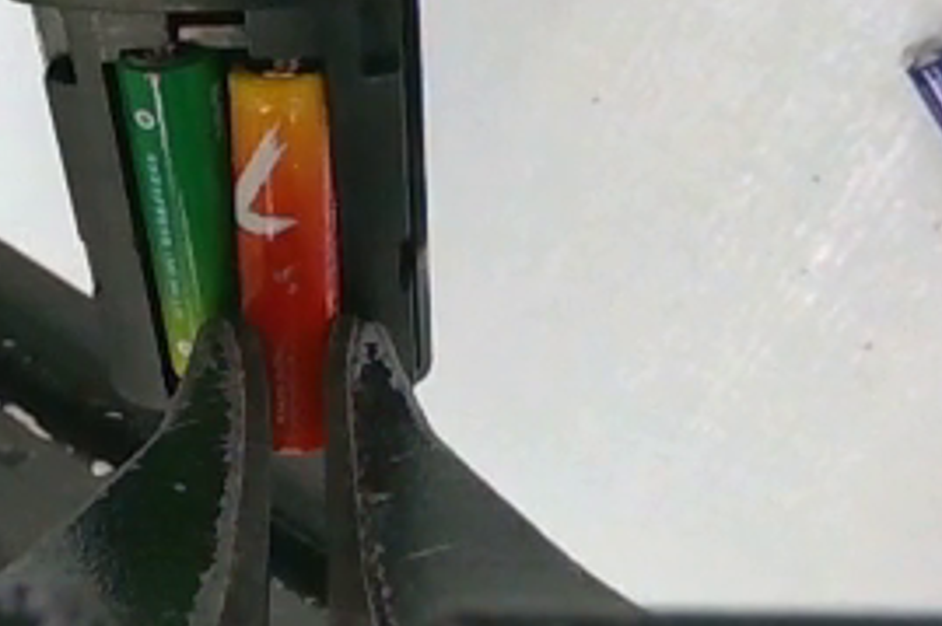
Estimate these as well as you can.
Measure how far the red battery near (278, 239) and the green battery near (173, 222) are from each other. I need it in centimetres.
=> 1.1cm.
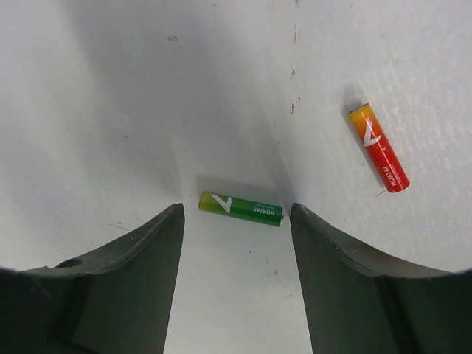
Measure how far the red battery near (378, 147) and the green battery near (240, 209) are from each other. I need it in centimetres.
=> 7.1cm.
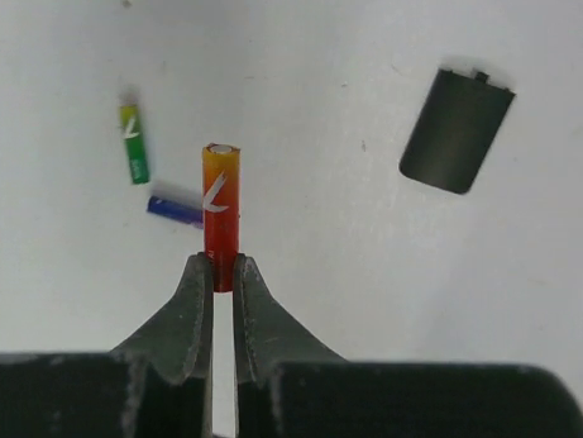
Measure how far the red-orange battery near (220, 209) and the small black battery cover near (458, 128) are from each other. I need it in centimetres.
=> 16.5cm.
